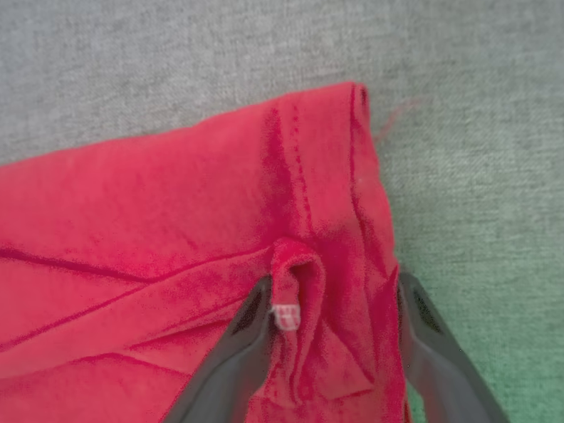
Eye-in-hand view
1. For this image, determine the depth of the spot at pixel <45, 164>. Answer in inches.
About 4.9 inches from the camera.
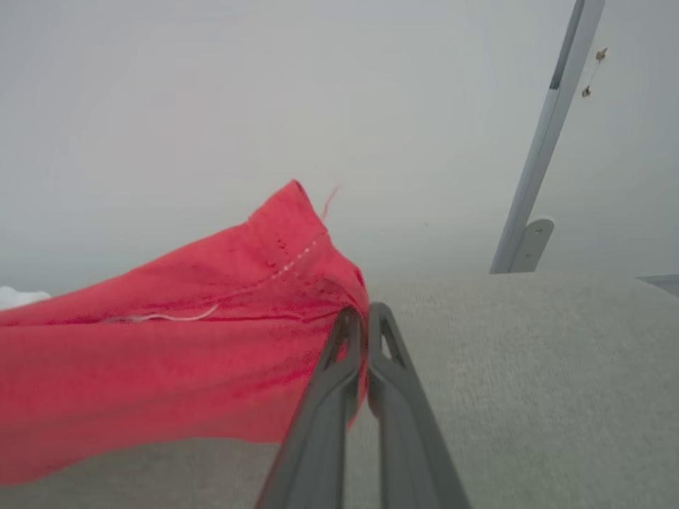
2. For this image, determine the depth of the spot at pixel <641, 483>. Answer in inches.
About 7.6 inches from the camera.
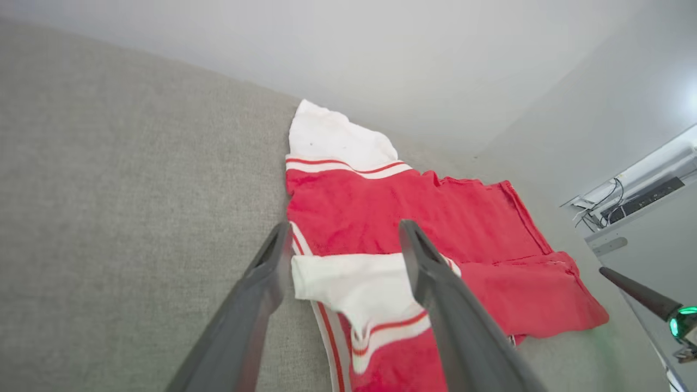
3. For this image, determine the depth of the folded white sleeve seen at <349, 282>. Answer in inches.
About 7.3 inches from the camera.
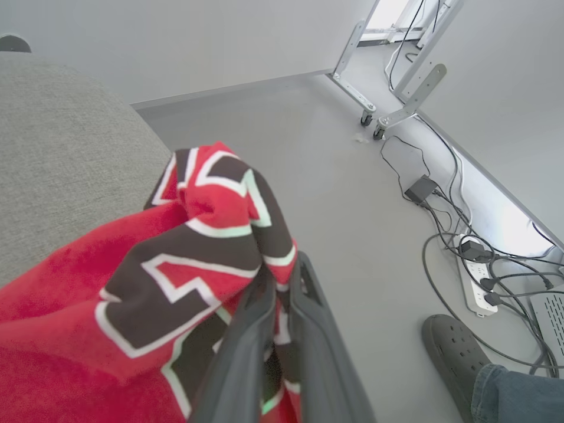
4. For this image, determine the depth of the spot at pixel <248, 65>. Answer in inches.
About 26.8 inches from the camera.
